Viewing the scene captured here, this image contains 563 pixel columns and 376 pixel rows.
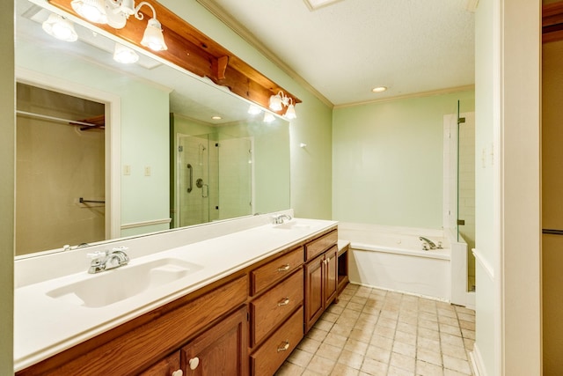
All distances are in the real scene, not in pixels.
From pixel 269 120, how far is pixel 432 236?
261cm

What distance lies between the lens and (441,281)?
8.49ft

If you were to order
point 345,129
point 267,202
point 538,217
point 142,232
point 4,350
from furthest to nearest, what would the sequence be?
point 345,129 → point 267,202 → point 142,232 → point 538,217 → point 4,350

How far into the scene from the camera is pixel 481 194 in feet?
4.81

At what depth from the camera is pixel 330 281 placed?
7.48 feet

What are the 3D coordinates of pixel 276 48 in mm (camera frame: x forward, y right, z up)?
(2189, -44, 1263)

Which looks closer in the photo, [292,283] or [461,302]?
[292,283]

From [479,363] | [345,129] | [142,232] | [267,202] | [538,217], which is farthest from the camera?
[345,129]

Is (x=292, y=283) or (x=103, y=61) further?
(x=292, y=283)

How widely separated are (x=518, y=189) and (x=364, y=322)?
1656mm

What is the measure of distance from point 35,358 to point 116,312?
7.3 inches

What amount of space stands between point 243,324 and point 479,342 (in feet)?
5.23

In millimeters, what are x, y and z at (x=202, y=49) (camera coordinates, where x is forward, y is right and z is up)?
(1584, -518, 908)

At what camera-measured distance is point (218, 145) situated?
1.94m

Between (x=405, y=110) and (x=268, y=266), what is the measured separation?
10.3 feet

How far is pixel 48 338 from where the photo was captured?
0.59 metres

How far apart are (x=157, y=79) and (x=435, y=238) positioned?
3486 mm

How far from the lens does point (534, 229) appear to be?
1022 millimetres

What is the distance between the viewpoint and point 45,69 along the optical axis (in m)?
0.98

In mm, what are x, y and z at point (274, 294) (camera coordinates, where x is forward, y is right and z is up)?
(1405, -44, -621)

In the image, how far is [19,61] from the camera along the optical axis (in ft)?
2.97

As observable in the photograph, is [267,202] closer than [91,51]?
No

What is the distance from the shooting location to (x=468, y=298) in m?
2.42
